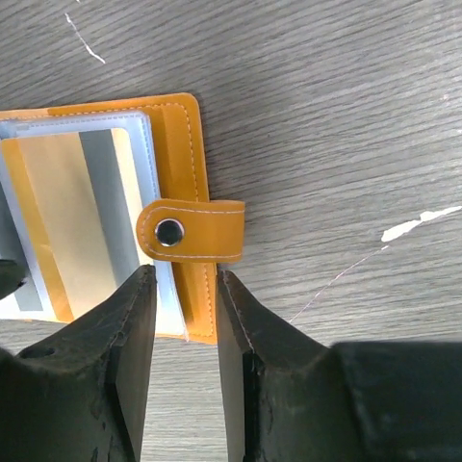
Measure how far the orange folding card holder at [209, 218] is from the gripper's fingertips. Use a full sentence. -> The gap between the jaw tips and the orange folding card holder at [209, 218] is about 2.7 cm.
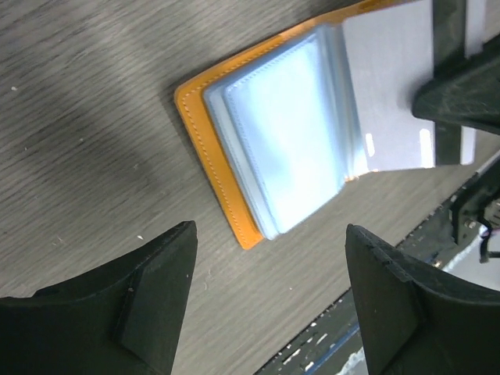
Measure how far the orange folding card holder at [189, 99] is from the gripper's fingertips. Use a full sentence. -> The gap between the jaw tips and the orange folding card holder at [189, 99] is about 6.4 cm.
